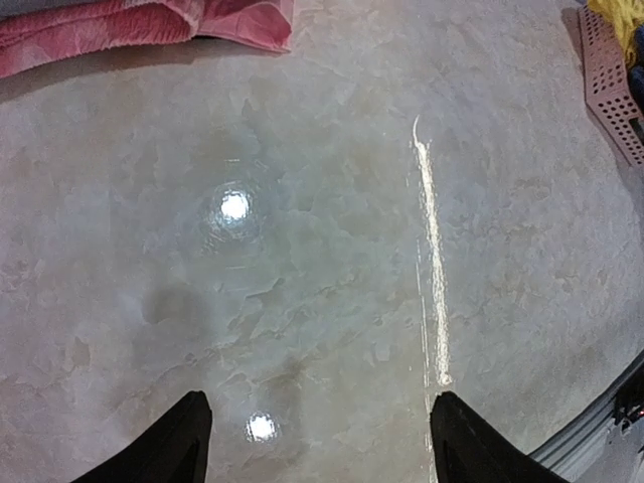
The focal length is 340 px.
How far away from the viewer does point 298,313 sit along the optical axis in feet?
0.761

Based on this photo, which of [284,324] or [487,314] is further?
[487,314]

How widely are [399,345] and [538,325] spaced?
0.184 meters

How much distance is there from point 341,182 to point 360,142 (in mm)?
37

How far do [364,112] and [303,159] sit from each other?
67 millimetres

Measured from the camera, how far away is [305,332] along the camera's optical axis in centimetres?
23.3

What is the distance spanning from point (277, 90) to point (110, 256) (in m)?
0.166

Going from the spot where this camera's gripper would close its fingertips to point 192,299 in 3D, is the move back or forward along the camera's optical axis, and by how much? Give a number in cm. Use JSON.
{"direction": "forward", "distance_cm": 11.8}

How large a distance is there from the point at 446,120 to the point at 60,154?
31.3cm

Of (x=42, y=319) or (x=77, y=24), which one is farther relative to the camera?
(x=42, y=319)

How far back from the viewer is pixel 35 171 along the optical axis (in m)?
0.179

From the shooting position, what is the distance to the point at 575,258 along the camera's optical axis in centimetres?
34.1

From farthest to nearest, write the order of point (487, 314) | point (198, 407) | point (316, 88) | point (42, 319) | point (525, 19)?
point (525, 19) > point (487, 314) > point (316, 88) > point (42, 319) > point (198, 407)

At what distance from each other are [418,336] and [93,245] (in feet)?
0.820

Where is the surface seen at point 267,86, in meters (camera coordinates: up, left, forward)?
(0.111, 0.039, 0.234)

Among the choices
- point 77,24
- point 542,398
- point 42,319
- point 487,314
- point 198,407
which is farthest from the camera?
point 542,398

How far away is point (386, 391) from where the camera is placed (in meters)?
0.250

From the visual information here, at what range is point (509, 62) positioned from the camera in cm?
32.6

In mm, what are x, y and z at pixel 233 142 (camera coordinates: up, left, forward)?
(65, 59, 225)

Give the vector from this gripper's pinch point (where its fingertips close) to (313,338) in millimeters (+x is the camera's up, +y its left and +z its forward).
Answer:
(-19, 5, 141)

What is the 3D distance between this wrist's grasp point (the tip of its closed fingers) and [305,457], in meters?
0.177

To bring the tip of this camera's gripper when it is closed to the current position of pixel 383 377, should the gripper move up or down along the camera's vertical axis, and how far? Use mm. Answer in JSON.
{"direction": "down", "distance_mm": 58}

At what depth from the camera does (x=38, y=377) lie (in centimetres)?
16.9

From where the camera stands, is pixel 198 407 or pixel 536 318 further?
pixel 536 318

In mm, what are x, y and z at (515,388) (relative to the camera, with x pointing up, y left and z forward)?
(-162, -208, 298)

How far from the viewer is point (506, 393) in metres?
0.293

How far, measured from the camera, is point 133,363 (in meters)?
0.194
